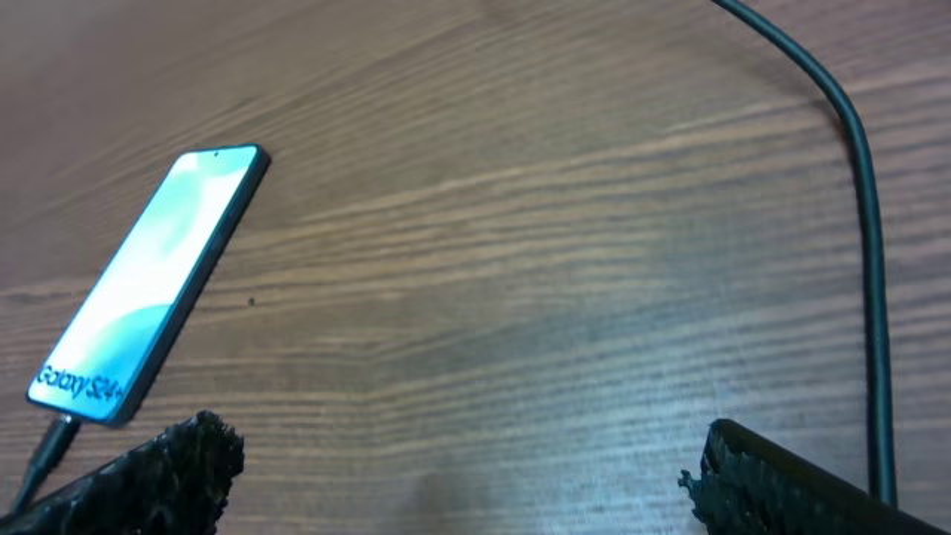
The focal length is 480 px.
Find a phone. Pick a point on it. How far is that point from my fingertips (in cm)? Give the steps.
Where the fingertips would meet: at (469, 442), depth ≈ 9.5 cm
Phone: at (91, 384), depth ≈ 22.0 cm
Forward = object depth - fingertip depth = 22.0 - 9.5 = 12.5 cm
Right of the fingertips ≈ -17.5 cm
Down from the fingertips ≈ 2.0 cm
Straight-line distance = √(forward² + right² + down²) = √(12.5² + (-17.5)² + 2.0²) = 21.6 cm
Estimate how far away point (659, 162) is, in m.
0.18
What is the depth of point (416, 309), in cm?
18.8
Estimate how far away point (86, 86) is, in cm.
45.8
